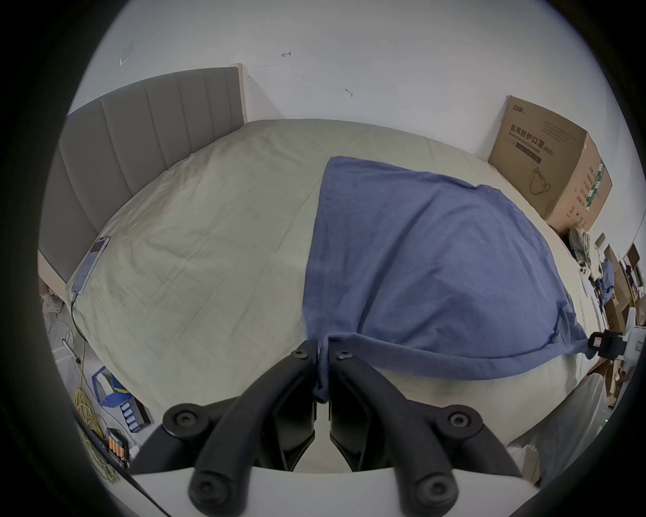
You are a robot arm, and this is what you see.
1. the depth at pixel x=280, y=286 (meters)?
The camera is 0.207 m from pixel x=280, y=286.
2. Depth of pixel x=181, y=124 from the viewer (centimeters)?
Roughly 45.4 cm.
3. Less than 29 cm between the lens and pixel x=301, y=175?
No.
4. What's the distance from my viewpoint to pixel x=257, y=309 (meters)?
About 0.187 m.
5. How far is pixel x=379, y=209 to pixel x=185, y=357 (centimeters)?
About 34.0 cm, straight-line.
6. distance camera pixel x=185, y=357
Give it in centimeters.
Roughly 14.4 cm.
